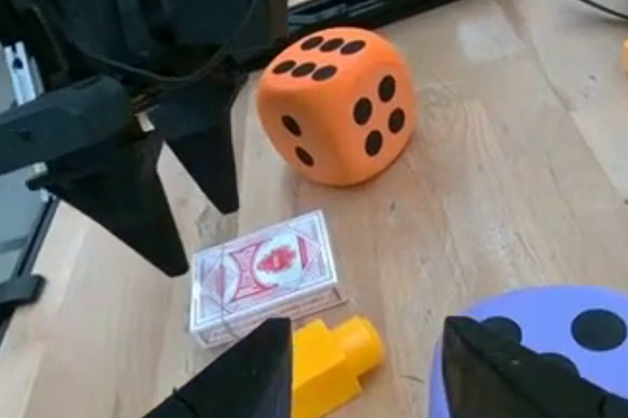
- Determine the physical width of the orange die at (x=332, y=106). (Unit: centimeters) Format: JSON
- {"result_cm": 10.2}
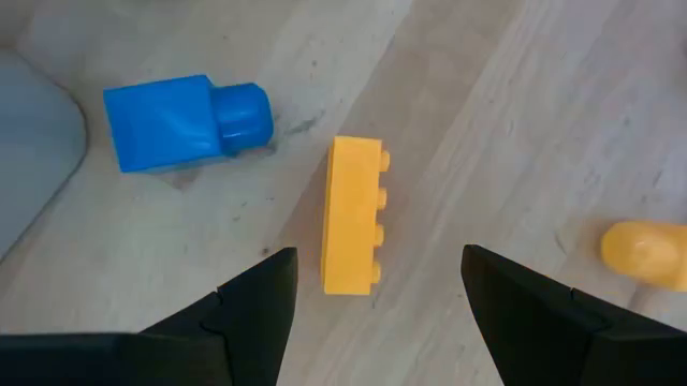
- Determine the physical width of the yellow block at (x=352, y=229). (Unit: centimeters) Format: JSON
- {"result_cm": 2.1}
